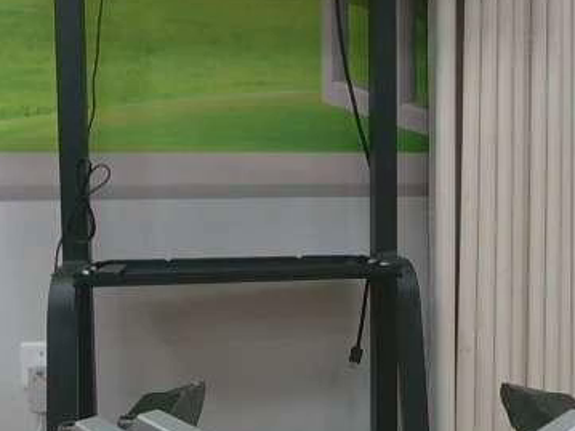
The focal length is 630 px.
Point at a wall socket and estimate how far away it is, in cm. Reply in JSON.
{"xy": [31, 351], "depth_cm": 111.2}
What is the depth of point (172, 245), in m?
1.147
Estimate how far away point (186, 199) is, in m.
1.143
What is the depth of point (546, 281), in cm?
111.5
